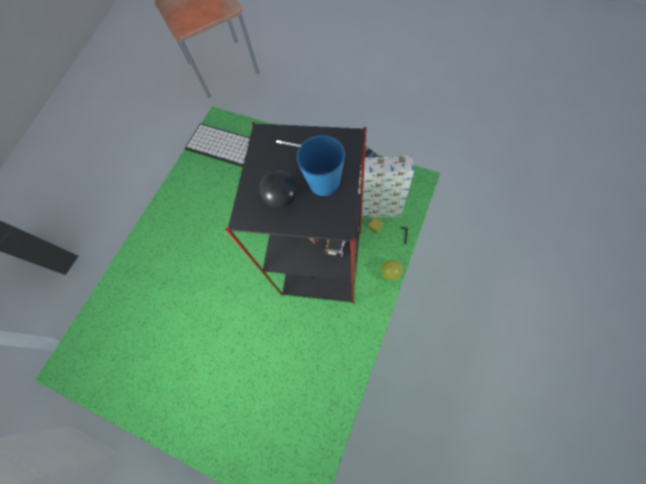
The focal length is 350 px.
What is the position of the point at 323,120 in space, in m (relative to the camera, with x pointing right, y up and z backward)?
(0.003, 0.793, -2.270)

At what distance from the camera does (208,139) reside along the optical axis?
4.521 ft

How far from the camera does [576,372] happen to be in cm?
161.6

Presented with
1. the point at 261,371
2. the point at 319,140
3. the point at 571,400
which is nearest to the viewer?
the point at 319,140

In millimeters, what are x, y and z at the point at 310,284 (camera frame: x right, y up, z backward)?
(-41, -140, -1135)

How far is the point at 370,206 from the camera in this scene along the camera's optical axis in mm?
1134

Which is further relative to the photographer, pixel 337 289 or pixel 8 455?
pixel 8 455

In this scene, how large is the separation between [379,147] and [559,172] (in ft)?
3.41

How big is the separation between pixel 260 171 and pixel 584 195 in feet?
6.62

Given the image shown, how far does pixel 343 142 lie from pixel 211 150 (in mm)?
832

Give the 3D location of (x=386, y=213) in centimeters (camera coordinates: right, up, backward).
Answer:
(21.4, 9.8, -118.4)

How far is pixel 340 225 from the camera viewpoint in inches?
24.61

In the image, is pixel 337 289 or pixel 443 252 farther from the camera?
pixel 443 252

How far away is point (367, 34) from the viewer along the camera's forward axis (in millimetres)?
2524

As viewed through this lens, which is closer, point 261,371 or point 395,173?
point 395,173

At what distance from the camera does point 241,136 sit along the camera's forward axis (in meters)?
1.37

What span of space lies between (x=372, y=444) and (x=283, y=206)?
4.600 ft

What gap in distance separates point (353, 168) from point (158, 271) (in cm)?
85.9

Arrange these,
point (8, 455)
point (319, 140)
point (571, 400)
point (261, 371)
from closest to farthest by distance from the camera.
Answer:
point (319, 140)
point (261, 371)
point (8, 455)
point (571, 400)

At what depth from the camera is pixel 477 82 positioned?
2285 mm

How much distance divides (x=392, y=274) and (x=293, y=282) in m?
0.32

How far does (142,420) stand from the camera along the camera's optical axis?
1031 mm

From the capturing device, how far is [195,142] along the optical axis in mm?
1375
